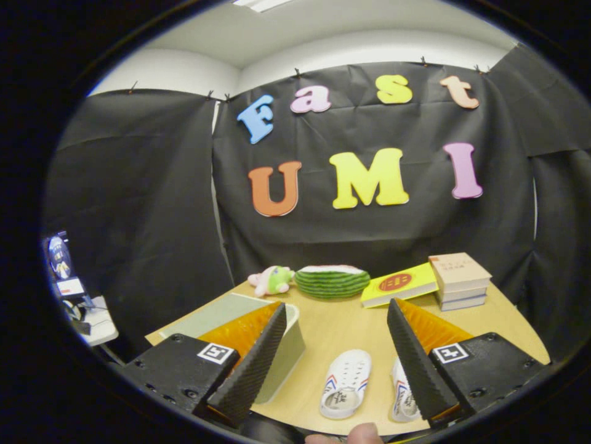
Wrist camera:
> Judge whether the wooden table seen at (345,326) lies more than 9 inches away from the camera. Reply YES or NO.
YES
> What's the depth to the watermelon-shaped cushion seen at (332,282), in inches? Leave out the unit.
27.3
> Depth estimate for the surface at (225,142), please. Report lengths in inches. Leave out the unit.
50.7
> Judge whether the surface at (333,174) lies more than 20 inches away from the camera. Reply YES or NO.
YES
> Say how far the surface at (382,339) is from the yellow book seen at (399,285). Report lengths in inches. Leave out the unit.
9.6
